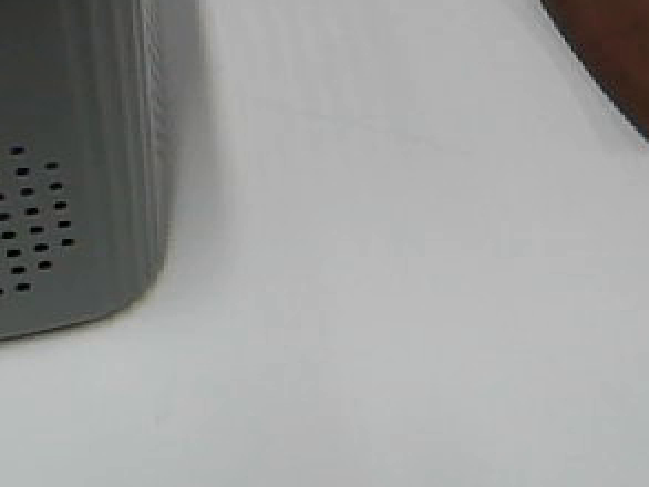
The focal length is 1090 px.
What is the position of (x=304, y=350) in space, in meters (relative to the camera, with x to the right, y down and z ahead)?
(-0.008, 0.042, 0.429)

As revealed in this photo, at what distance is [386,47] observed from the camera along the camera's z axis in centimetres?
55.8

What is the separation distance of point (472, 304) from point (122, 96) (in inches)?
6.83

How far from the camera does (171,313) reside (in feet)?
1.440

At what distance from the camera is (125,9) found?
1.084 feet

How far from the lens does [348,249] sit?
46.6 centimetres

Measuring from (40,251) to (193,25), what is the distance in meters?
0.215

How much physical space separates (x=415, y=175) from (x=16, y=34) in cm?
22.8

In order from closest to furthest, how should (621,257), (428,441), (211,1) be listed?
(428,441)
(621,257)
(211,1)

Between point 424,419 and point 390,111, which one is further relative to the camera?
point 390,111

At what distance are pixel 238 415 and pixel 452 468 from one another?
0.266ft

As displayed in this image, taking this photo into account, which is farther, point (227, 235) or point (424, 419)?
point (227, 235)

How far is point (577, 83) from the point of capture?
0.543 metres

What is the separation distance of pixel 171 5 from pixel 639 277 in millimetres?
276

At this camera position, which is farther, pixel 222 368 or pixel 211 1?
pixel 211 1

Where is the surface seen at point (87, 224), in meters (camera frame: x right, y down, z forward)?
(-0.084, -0.007, 0.385)

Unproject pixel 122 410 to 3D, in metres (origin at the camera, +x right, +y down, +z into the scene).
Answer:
(-0.076, 0.063, 0.407)

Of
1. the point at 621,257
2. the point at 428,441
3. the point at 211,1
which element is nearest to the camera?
the point at 428,441

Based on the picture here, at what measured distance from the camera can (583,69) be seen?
549 millimetres

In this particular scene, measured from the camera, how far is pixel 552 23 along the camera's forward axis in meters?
0.573

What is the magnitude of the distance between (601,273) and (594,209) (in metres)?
0.037

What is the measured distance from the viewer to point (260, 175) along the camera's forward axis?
495 mm

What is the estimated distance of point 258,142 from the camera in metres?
0.509
